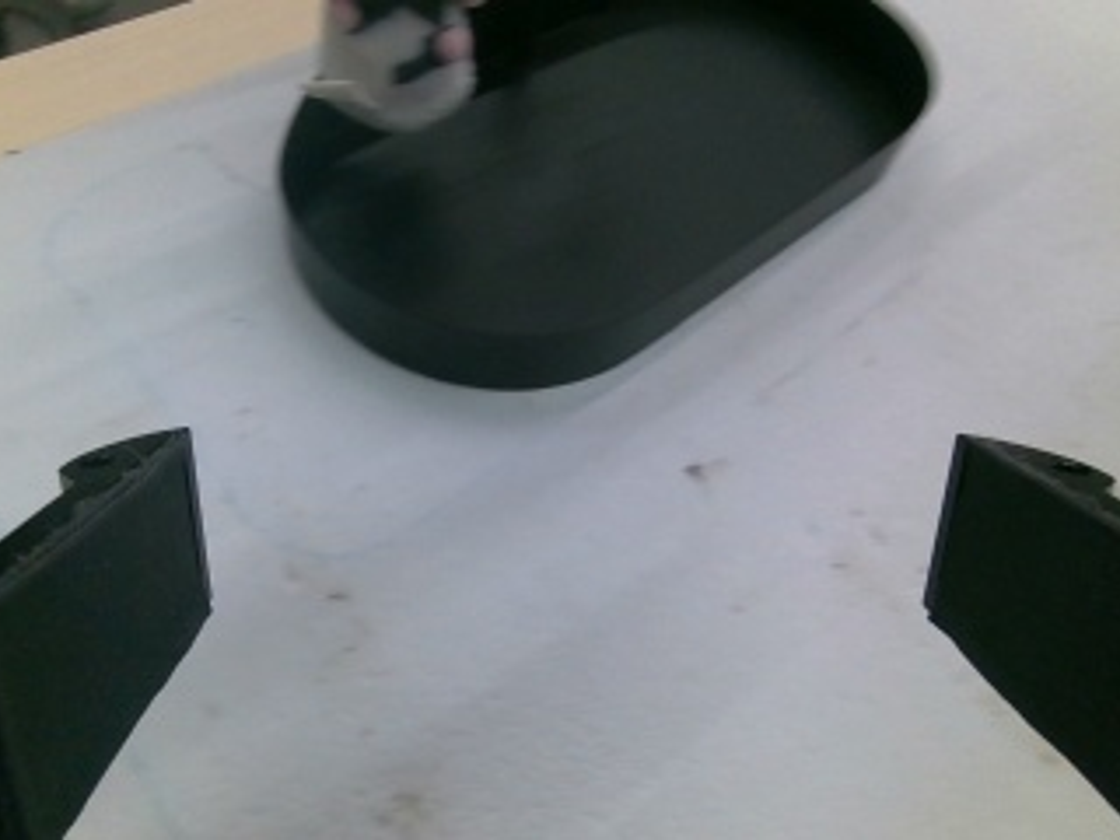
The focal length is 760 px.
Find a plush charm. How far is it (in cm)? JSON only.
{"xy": [393, 78], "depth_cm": 22.9}
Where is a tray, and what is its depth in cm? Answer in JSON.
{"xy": [523, 236], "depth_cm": 28.2}
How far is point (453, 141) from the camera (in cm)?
30.4
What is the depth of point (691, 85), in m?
0.343
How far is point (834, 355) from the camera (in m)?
0.271
